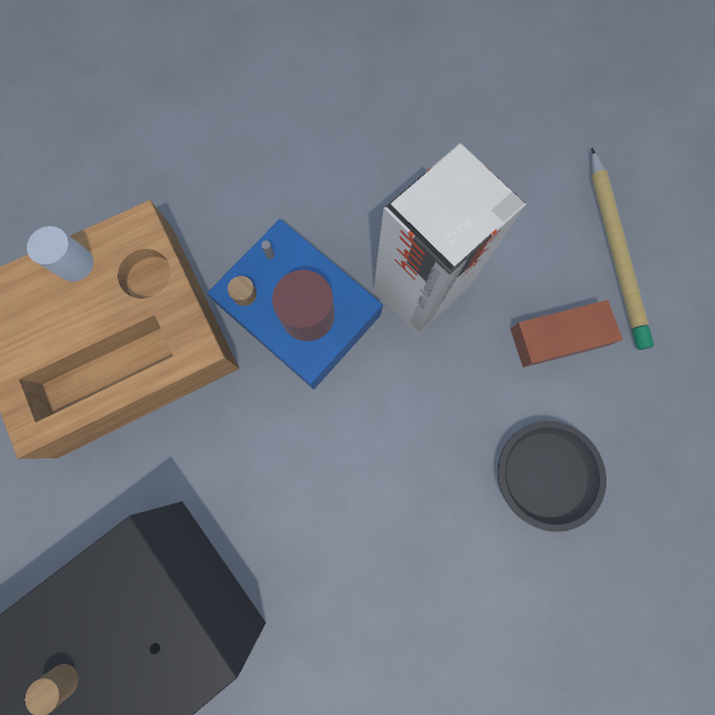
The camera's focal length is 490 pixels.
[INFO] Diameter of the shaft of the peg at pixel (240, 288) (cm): 1.3
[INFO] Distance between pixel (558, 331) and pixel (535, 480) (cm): 8.3
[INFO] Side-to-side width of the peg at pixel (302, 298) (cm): 2.9
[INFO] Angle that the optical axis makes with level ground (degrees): 79
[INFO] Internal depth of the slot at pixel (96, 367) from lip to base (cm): 1.9
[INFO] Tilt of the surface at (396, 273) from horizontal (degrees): 90
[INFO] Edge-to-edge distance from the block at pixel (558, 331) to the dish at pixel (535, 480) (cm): 3.2
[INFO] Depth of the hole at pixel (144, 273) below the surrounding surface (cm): 1.0
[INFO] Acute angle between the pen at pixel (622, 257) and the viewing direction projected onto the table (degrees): 11
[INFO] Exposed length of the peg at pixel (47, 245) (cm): 2.3
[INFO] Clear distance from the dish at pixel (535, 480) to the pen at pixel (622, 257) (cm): 6.2
